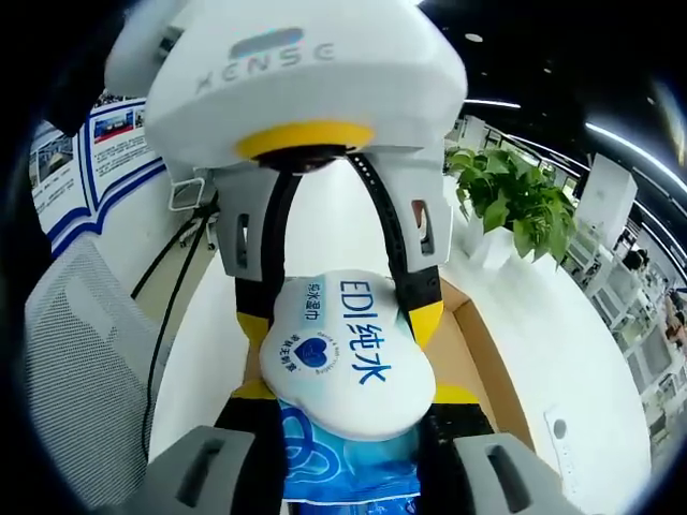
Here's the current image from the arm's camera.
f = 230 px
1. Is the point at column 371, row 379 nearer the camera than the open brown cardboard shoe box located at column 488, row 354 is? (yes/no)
yes
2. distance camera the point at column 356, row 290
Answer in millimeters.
124 millimeters
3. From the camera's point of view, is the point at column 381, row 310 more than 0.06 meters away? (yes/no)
yes
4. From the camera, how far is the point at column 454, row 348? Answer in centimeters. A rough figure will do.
29 centimeters
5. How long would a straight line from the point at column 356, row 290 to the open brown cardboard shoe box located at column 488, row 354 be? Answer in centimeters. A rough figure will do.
26 centimeters
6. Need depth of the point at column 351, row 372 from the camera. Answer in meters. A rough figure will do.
0.08 meters
